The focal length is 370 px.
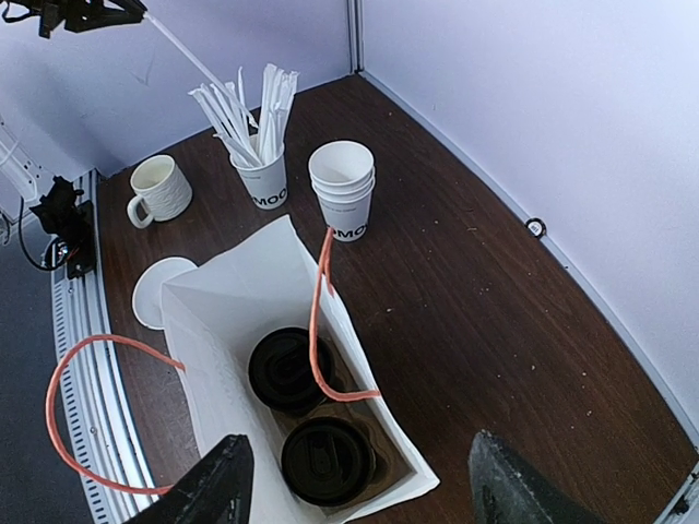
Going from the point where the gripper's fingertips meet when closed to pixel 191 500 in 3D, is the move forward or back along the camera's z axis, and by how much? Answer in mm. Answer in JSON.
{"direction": "back", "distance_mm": 33}

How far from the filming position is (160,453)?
41.3 cm

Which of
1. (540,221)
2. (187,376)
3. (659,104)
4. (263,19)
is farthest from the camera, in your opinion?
(263,19)

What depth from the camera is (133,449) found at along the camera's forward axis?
413 mm

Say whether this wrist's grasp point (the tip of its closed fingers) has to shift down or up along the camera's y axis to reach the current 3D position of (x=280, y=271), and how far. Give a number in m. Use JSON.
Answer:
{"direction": "up", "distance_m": 0.045}

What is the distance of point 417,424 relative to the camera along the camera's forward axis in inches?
17.18

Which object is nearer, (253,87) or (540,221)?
(540,221)

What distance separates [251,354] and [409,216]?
1.173 feet

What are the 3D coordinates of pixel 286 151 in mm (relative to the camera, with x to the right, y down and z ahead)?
(-137, -217, 714)

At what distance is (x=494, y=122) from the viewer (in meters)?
0.597

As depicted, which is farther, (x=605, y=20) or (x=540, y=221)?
(x=540, y=221)

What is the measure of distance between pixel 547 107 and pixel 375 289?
0.384 meters

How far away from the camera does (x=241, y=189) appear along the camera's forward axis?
662 mm

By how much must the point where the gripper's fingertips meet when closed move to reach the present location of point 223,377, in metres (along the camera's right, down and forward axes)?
(-0.113, 0.045, 0.198)

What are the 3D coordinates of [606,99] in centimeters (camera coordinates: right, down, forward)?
(33.0, -20.9, 37.7)

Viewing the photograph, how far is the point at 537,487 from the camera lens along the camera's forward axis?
61mm

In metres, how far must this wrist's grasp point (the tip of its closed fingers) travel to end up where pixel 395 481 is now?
0.373

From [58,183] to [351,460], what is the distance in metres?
0.657

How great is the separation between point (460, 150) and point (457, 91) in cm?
12.2

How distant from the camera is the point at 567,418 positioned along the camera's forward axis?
0.422 m

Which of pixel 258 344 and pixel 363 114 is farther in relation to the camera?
pixel 363 114

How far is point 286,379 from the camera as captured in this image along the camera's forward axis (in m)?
0.345

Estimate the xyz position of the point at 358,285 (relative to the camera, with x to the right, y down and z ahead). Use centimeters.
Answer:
(0.6, 3.8, 54.7)

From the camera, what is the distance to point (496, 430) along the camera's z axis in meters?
0.424

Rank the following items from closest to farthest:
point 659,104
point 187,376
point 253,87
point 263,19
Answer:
point 187,376 < point 659,104 < point 263,19 < point 253,87

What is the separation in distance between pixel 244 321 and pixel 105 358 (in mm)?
341

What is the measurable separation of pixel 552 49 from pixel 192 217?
651mm
